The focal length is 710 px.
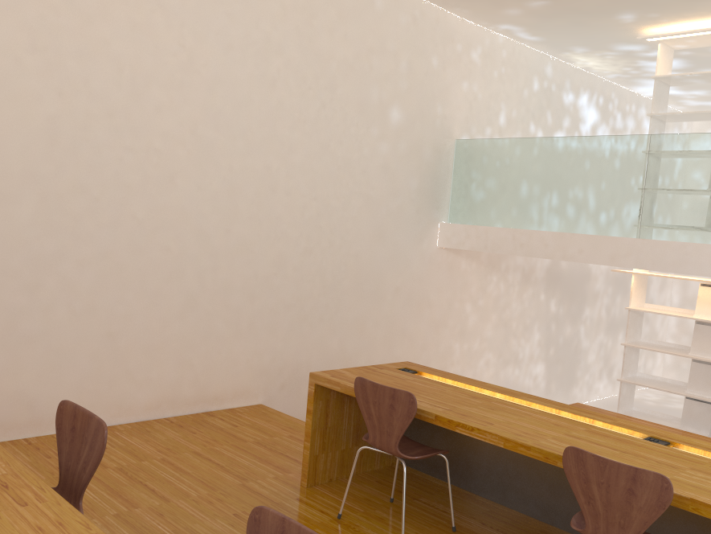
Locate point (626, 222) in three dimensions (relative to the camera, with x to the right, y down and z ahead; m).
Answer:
(2.03, -0.33, 5.31)

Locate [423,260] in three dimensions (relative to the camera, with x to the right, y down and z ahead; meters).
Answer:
(0.61, -0.05, 6.39)

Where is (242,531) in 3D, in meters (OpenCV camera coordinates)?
(-0.50, 1.17, 3.15)

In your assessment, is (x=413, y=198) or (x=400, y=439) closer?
(x=400, y=439)

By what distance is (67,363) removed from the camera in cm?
427

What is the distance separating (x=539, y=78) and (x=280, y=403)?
14.2 ft

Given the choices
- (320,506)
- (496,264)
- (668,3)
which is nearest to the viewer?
(320,506)

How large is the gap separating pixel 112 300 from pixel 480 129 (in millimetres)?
3856

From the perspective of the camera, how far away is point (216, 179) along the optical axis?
191 inches

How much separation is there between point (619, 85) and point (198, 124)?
228 inches

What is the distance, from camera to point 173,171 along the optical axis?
4615 mm

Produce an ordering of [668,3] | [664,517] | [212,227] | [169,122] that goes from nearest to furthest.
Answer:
[664,517], [169,122], [212,227], [668,3]

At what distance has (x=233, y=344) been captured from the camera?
5077mm

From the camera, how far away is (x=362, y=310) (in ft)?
19.4

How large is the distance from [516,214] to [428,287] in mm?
1046

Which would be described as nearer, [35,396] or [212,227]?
[35,396]

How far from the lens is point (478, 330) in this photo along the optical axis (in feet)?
23.2

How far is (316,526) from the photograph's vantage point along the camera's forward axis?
3267 millimetres

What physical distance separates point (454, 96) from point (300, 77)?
69.9 inches

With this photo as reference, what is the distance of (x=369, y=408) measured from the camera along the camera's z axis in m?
3.24

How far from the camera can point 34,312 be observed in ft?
13.5

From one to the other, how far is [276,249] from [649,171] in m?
2.80
